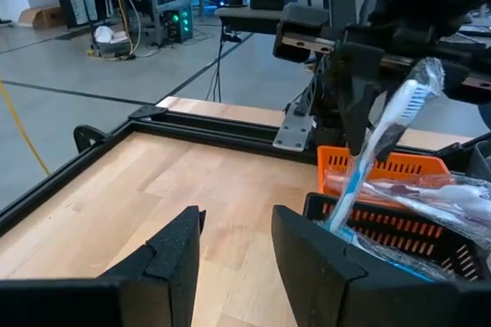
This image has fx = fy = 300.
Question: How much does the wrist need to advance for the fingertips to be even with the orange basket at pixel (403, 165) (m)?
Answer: 0.273m

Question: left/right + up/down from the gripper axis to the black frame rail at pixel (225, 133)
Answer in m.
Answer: right: 0.023m and down: 0.080m

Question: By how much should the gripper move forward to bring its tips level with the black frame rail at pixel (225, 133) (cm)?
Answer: 43.9cm

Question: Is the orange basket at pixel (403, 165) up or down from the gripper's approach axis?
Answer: down

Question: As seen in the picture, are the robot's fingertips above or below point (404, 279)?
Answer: above

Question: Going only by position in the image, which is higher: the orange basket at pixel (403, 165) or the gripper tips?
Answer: the orange basket at pixel (403, 165)

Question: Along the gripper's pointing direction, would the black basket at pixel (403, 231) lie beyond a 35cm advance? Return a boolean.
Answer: false

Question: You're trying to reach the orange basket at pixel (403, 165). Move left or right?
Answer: right

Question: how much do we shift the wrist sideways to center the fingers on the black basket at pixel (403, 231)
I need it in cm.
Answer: right: 19.5cm

